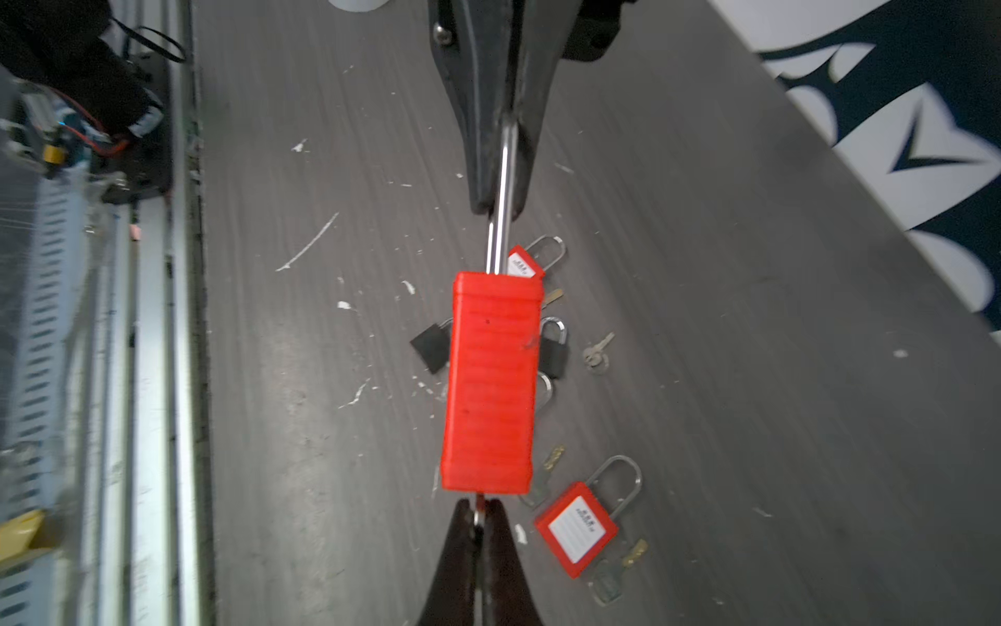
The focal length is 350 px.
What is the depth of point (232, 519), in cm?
25.7
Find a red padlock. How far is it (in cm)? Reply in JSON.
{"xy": [575, 525], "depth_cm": 24.5}
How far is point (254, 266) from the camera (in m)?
0.33
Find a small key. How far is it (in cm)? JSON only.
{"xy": [606, 579], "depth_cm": 25.0}
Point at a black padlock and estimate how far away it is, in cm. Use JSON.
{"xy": [554, 350], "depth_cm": 30.9}
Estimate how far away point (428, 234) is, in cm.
35.2
